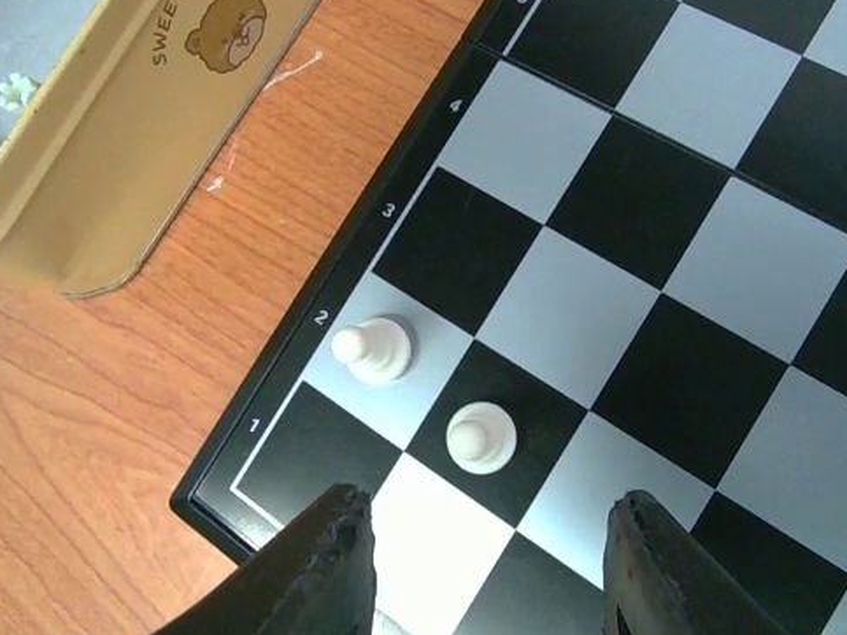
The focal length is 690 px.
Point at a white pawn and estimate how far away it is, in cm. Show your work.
Position in the image: (376, 348)
Opposite edges: (363, 321), (383, 383)
Size in pixels = √((383 - 363)² + (383 - 321)²) = 65 px
True size ≈ 1.5 cm
Depth = focal length · true size / size in pixels = 690 · 1.5 / 65 = 15.9 cm
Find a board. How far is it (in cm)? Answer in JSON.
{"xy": [707, 211], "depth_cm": 15.8}
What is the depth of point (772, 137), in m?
0.158
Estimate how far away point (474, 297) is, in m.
0.166
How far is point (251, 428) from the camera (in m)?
0.172
